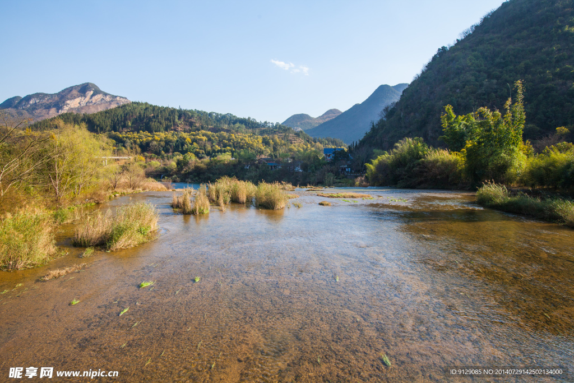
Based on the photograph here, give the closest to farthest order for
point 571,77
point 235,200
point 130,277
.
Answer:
point 130,277 → point 235,200 → point 571,77

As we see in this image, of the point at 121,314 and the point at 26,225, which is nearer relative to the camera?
the point at 121,314

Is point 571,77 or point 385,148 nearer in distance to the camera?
point 571,77

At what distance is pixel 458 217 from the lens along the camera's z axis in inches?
516

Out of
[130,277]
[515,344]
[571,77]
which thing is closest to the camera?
[515,344]

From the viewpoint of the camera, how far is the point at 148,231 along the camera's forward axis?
947cm

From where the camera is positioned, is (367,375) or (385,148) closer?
(367,375)

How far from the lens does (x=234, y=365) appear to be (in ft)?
10.5

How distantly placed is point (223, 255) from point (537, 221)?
13.2 m

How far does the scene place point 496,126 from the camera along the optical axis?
20562 millimetres

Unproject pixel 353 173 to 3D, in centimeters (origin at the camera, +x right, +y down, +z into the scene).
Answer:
(1403, -379, 5741)

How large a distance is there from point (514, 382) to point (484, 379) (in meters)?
0.31

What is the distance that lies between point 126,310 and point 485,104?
60.7 m

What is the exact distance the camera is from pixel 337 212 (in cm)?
1584

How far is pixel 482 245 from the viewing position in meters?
8.20

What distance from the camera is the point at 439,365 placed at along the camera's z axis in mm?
3188

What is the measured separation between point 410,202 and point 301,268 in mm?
15648

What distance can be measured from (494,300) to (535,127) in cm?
4965

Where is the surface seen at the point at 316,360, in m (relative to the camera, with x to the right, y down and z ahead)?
(0.37, 2.05, 3.31)

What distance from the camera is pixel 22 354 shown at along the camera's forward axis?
11.3 feet

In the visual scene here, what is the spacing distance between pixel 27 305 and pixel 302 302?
187 inches

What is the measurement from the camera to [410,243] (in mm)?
8766

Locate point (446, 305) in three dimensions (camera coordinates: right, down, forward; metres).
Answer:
(2.71, 1.95, 4.62)
